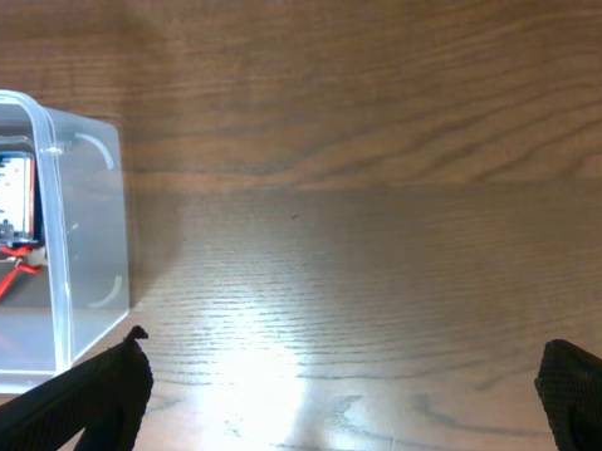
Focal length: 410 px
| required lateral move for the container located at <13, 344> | left |
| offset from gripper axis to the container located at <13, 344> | left: 11.4 in / down: 6.8 in |
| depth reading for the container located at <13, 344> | 14.0 in |
